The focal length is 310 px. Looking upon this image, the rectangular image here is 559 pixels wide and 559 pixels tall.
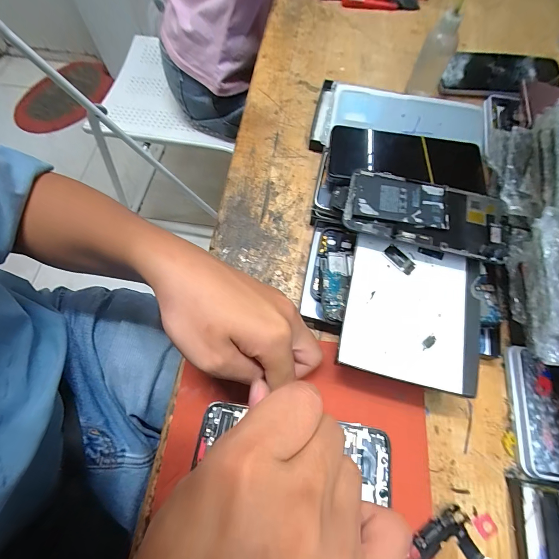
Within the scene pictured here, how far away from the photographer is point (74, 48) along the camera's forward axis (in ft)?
3.798

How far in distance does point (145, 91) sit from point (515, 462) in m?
0.991

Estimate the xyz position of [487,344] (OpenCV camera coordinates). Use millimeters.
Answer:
(189, 59, 280)

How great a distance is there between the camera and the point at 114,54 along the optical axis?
43.72 inches

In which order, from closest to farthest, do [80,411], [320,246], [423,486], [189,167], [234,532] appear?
1. [234,532]
2. [423,486]
3. [320,246]
4. [80,411]
5. [189,167]

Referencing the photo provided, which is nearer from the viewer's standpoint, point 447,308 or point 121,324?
point 447,308

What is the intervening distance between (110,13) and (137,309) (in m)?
1.130

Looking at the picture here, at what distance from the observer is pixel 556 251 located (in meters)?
0.220

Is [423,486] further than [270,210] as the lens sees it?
No

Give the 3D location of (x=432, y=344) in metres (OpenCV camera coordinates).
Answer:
(0.124, 0.053, 0.249)

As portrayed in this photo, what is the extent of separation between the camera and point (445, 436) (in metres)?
0.252

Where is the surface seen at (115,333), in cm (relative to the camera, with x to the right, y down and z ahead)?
(-20.3, 6.7, 38.0)

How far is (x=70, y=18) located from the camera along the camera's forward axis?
107.3cm

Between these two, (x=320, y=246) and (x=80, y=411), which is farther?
(x=80, y=411)

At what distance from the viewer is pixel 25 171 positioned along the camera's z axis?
285mm

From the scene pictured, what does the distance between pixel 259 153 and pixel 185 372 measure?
0.248 m

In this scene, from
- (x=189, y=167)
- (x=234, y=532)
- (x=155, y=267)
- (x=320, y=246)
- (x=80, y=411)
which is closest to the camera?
(x=234, y=532)

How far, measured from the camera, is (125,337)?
37.8cm

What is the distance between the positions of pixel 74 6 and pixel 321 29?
111.9cm

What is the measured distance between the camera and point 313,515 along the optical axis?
0.106m

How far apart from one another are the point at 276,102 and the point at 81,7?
1.151 m

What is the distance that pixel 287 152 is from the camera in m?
0.354

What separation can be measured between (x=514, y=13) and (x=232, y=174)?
49.8cm
